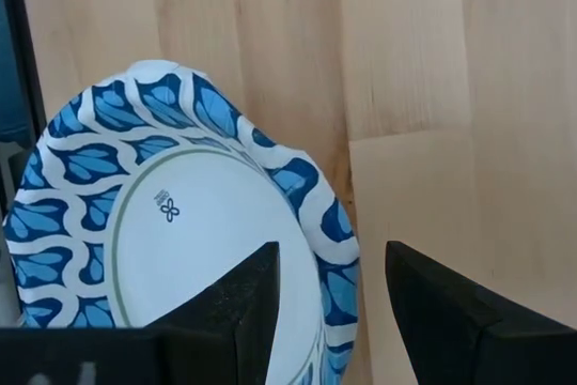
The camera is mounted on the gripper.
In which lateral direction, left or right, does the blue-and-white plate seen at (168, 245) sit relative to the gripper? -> Looks like left.
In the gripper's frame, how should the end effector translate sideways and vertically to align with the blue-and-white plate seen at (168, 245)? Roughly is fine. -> To center the blue-and-white plate seen at (168, 245) on the tool axis, the gripper moves 0.08 meters left and 0.03 meters down.
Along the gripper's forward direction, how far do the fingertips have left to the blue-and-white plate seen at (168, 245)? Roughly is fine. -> The blue-and-white plate seen at (168, 245) is 0.06 meters ahead.
